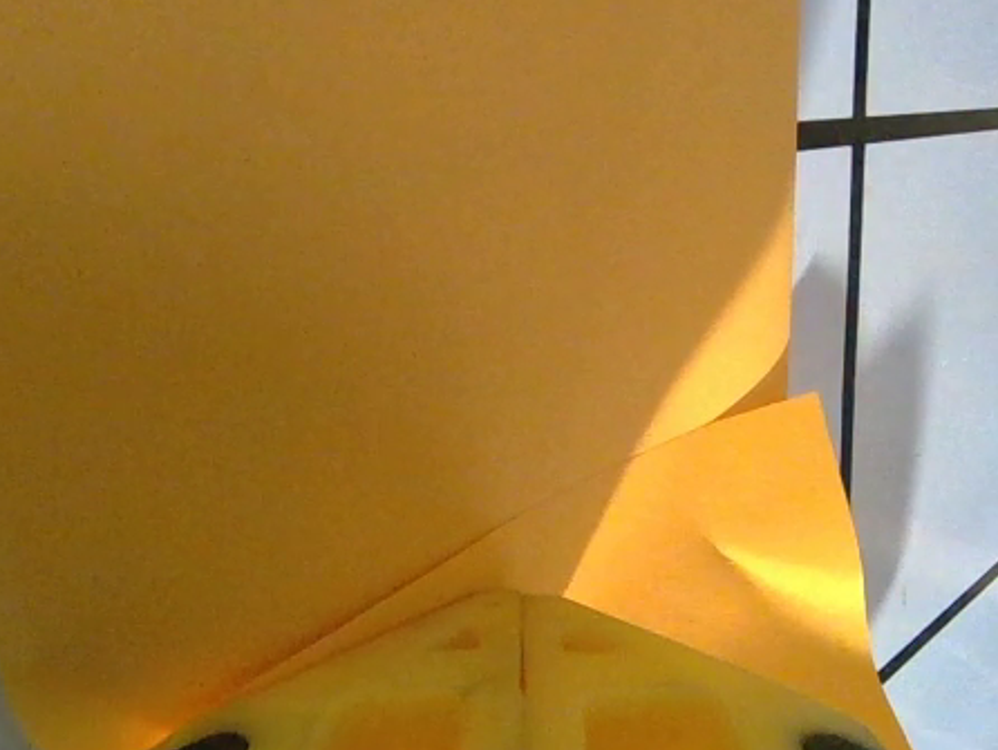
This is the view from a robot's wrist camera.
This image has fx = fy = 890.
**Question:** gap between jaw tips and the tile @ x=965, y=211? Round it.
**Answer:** 0.12 m.

